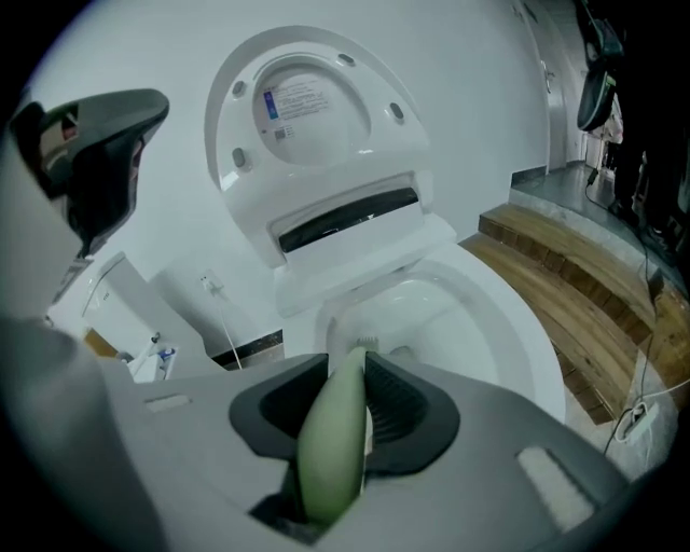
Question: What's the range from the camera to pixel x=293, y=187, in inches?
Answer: Around 9.2 in

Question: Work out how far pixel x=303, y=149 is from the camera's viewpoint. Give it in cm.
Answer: Around 28.4 cm

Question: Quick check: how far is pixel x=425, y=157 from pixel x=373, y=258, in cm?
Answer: Around 22.6 cm

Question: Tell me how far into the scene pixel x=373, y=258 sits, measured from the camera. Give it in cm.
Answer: Around 30.5 cm

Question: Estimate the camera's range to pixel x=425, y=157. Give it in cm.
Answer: Around 26.0 cm

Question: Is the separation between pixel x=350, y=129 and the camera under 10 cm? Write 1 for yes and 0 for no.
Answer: 0

